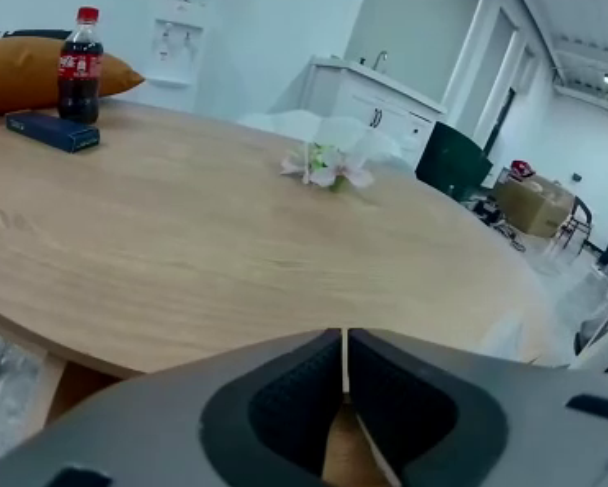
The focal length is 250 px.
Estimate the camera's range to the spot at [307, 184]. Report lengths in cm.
Roughly 29.8cm from the viewpoint.

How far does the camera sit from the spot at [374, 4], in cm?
The spot at [374, 4] sits about 135.2cm away.

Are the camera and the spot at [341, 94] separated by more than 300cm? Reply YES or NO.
NO

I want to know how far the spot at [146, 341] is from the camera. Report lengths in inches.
Around 4.0in.

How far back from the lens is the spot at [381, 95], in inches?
Somewhere near 52.6in.

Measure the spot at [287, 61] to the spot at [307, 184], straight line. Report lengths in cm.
~160.4cm

